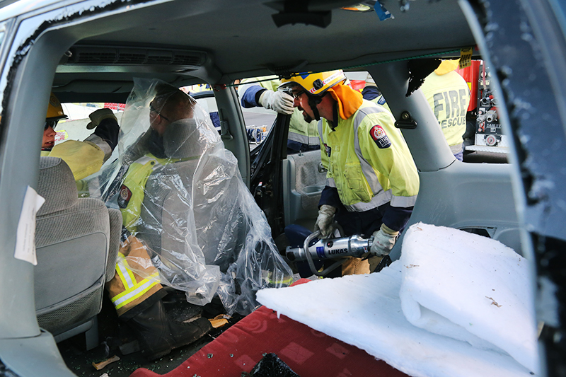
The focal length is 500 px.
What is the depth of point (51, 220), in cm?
148.0
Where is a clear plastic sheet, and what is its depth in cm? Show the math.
Location: (190, 204)
Opposite edges: (129, 98), (254, 308)
Size in pixels = √((254 − 129)² + (308 − 98)²) = 244 px
Actual size ≈ 111.4 cm
Depth = focal length × actual size / size in pixels = 500 × 111.4 / 244 = 228.3 cm
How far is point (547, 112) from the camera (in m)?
0.807
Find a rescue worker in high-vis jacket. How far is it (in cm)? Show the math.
Location: (135, 254)
Opposite edges: (146, 358), (163, 88)
Size in pixels = √((163 − 146)² + (358 − 88)²) = 271 px
Actual size ≈ 113.2 cm
Depth = focal length × actual size / size in pixels = 500 × 113.2 / 271 = 208.9 cm
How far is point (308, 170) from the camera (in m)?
3.214
